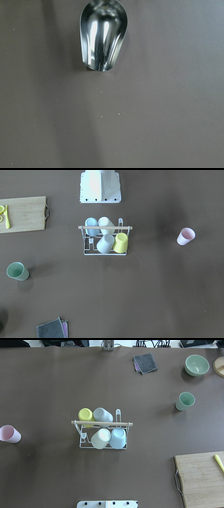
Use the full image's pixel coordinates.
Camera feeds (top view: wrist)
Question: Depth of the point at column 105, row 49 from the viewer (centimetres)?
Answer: 34.3 cm

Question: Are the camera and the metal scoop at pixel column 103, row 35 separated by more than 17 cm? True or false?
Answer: True

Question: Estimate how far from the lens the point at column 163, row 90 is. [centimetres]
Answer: 36.2 cm

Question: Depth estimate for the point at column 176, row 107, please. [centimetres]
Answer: 36.1 cm

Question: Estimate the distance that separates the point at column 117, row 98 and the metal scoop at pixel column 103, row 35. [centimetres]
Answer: 14.1 cm

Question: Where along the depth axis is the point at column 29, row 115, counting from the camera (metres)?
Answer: 0.366 m

